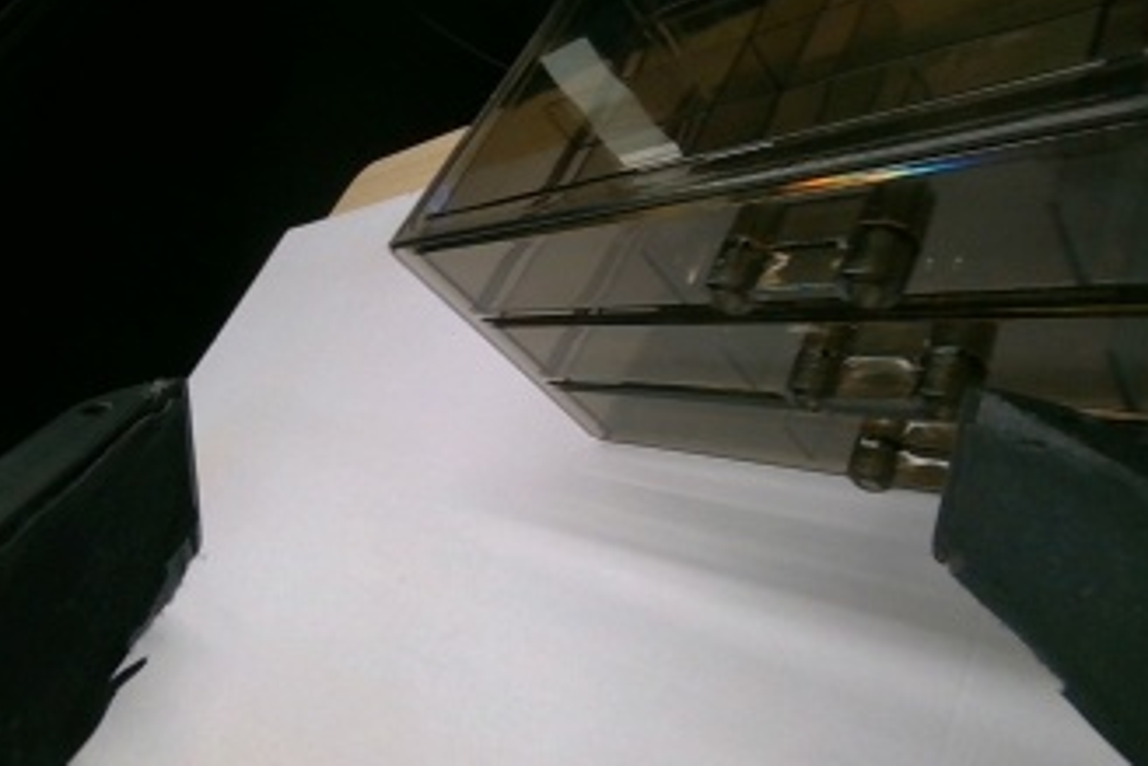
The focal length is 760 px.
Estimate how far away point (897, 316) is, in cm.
13.4
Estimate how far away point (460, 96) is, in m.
1.435
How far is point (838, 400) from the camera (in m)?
0.153
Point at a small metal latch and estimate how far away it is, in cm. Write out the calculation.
Location: (817, 250)
Opposite edges: (724, 251), (920, 241)
Apparent size = √((920 - 724)² + (251 - 241)²) = 196 px
Real size ≈ 3.2 cm
Distance = focal length × real size / apparent size = 760 × 3.2 / 196 = 12.4 cm
